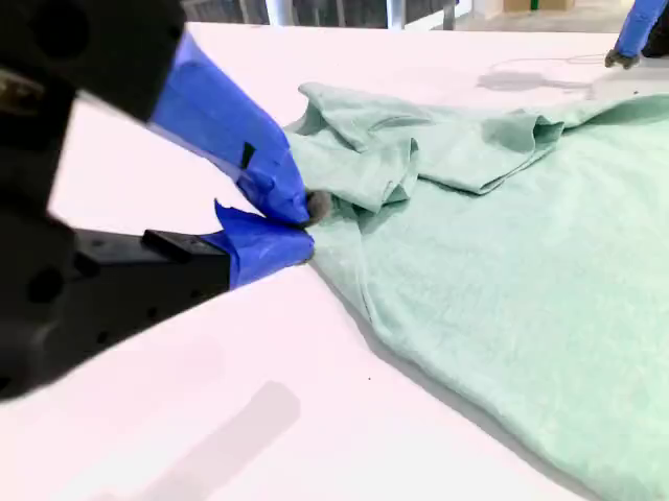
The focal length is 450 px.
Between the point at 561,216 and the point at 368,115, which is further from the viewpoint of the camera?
the point at 368,115

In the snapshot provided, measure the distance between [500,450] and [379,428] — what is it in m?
0.028

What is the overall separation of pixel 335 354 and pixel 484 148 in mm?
123

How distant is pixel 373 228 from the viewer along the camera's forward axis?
0.169 m

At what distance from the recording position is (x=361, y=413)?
11.7 cm

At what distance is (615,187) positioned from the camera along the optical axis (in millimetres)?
170

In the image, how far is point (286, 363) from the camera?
132mm

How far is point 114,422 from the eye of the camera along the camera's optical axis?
12.4 centimetres

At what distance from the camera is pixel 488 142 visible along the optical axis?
0.202m

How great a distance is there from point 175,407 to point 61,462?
29 millimetres

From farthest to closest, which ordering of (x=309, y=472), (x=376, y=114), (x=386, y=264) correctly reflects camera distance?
(x=376, y=114)
(x=386, y=264)
(x=309, y=472)

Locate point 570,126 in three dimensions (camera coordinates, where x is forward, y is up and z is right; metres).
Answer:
(0.207, 0.057, 0.096)

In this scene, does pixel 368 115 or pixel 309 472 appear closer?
pixel 309 472

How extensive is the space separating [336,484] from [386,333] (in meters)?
0.043

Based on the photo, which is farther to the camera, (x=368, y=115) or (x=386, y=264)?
(x=368, y=115)

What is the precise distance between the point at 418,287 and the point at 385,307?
0.044 feet

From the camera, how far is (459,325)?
12.9 cm

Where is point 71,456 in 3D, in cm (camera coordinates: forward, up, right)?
(11.8, -6.0, -7.3)

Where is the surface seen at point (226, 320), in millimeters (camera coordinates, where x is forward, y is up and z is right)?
(148, -29, -43)

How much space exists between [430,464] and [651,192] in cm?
13.0

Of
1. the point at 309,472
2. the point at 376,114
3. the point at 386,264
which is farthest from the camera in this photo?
the point at 376,114

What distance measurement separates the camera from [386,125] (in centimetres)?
22.2

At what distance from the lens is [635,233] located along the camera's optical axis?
0.149 meters
